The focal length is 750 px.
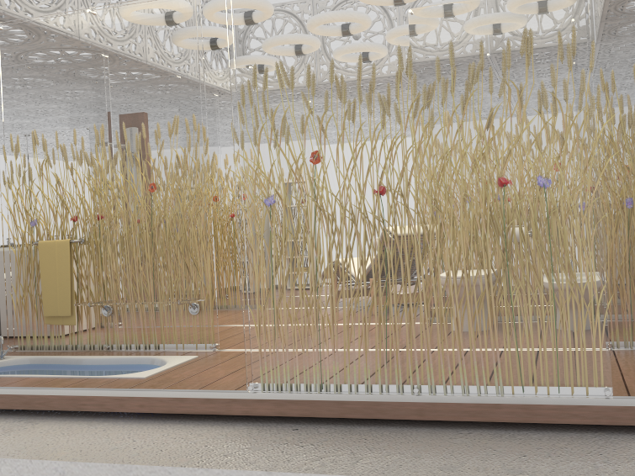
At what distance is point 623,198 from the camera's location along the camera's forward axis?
4.49 m

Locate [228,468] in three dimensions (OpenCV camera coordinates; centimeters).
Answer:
(-39, 100, 327)

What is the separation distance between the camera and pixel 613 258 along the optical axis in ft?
14.8

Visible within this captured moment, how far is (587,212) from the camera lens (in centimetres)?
339

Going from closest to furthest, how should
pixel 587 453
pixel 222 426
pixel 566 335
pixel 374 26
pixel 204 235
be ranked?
1. pixel 587 453
2. pixel 566 335
3. pixel 374 26
4. pixel 222 426
5. pixel 204 235

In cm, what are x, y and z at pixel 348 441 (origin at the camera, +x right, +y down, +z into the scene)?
(15, 96, 355)

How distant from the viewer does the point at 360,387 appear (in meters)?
3.75

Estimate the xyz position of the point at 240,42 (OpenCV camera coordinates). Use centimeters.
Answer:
(-41, -103, 389)

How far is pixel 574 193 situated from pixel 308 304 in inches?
55.3

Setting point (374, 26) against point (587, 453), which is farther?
point (374, 26)

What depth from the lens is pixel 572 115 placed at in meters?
3.39

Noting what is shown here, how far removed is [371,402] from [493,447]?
675mm

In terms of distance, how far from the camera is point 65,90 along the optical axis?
5715 mm

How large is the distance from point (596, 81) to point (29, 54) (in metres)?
4.20

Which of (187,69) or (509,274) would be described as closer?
(509,274)

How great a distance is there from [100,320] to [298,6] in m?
3.04

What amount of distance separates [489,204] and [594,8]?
1.81 meters

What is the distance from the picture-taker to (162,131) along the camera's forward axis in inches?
215

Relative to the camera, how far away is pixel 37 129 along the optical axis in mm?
5805

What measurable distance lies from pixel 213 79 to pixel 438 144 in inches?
195

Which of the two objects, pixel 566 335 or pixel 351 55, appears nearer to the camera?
pixel 566 335

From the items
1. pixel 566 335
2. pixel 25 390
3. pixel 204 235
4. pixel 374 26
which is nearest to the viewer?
pixel 566 335

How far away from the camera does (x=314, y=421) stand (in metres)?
3.95
